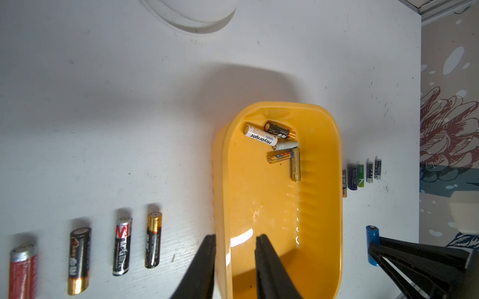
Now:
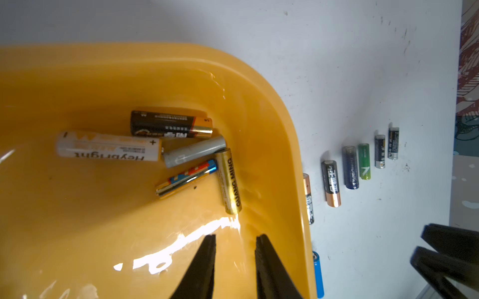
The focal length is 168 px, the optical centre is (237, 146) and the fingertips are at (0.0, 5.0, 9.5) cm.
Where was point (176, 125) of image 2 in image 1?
[284, 131]
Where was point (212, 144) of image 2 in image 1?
[293, 144]
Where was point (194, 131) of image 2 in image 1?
[289, 136]
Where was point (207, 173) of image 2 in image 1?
[289, 157]
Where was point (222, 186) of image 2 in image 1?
[294, 165]
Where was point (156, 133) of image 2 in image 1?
[276, 133]
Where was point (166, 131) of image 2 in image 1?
[280, 133]
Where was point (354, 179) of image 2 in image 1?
[354, 183]
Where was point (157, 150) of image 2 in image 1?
[276, 140]
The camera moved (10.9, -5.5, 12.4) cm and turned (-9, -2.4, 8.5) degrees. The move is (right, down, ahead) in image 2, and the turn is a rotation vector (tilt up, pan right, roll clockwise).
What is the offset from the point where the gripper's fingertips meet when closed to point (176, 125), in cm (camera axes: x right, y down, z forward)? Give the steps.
In image 1: (284, 131)
Lens distortion: small
Corrected for the turn = (284, 131) rotated by (9, 2.4, -8.5) degrees = (288, 96)
Shift in x = 288 - 176 = 112 px
Pixels from centre = 288 - 237 = 51 px
Depth = (focal length * move right - pixels from centre * move ahead) / shift = (168 * 10.9 - 51 * 12.4) / 112 = (1831.2 - 632.4) / 112 = 1198.8 / 112 = 10.7 cm
Right of the camera = (x - centre x) * depth / focal length = (176 - 237) * 10.7 / 168 = -3.9 cm
Down from the camera = (y - centre y) * depth / focal length = (125 - 146) * 10.7 / 168 = -1.3 cm
From the fingertips = (right, down, depth) - fingertips = (-3.9, -1.3, 10.7) - (0.0, 5.0, 9.5) = (-3.9, -6.3, 1.2) cm
Would closing now pinch that exact spot? no
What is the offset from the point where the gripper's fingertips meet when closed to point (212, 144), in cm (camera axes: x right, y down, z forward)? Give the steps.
In image 1: (293, 144)
Lens distortion: small
Corrected for the turn = (293, 144) rotated by (9, 2.4, -8.5) degrees = (299, 108)
Shift in x = 299 - 212 = 87 px
Pixels from centre = 299 - 237 = 62 px
Depth = (focal length * move right - pixels from centre * move ahead) / shift = (168 * 10.9 - 62 * 12.4) / 87 = (1831.2 - 768.8) / 87 = 1062.4 / 87 = 12.2 cm
Right of the camera = (x - centre x) * depth / focal length = (212 - 237) * 12.2 / 168 = -1.8 cm
Down from the camera = (y - centre y) * depth / focal length = (144 - 146) * 12.2 / 168 = -0.1 cm
From the fingertips = (right, down, depth) - fingertips = (-1.8, -0.1, 12.2) - (0.0, 5.0, 9.5) = (-1.8, -5.1, 2.7) cm
Would closing now pinch that exact spot? no
